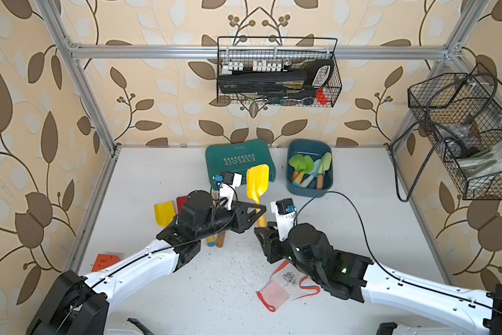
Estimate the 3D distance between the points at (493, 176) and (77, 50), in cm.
114.8
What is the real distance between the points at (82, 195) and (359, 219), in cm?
92.8
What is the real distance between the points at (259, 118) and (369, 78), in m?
0.410
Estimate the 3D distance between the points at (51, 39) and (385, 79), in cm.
108.4
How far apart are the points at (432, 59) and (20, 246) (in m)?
1.324
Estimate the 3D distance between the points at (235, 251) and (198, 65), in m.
0.615
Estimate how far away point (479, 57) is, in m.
0.846
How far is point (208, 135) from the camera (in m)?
1.225
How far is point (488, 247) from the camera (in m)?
0.816
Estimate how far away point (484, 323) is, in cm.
42.1
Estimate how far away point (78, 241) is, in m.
1.016
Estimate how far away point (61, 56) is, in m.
0.932
